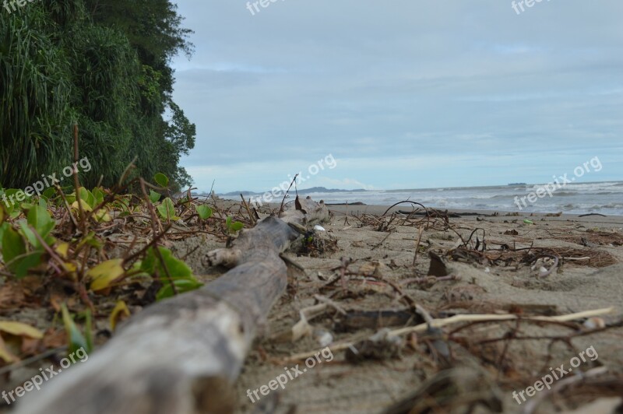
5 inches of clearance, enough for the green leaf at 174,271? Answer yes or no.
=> Yes.
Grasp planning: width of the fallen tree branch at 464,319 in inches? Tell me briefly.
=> roughly 0.4 inches
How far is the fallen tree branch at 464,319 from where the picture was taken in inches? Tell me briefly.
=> Looks like 35.3 inches.
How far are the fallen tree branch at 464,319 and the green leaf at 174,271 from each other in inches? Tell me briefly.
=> Roughly 16.3 inches in a straight line.
